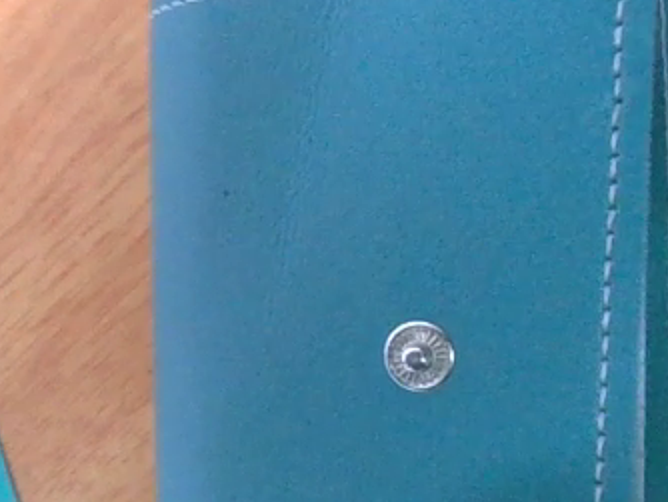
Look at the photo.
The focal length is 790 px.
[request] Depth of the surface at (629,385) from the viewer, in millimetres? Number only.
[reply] 92
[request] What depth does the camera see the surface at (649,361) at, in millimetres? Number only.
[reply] 104
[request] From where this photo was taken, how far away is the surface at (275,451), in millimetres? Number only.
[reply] 105
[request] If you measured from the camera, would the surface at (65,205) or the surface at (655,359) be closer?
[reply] surface at (655,359)
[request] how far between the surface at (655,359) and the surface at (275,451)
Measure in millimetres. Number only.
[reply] 51
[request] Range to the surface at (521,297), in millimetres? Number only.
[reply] 95
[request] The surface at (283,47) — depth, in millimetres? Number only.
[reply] 104
